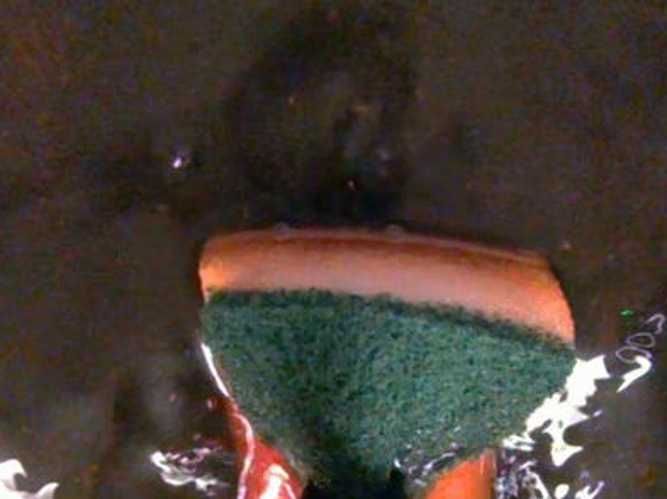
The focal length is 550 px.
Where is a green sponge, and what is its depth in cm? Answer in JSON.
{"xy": [379, 382], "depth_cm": 8.4}
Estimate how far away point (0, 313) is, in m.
0.095
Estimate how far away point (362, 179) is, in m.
0.094
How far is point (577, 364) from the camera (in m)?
0.105
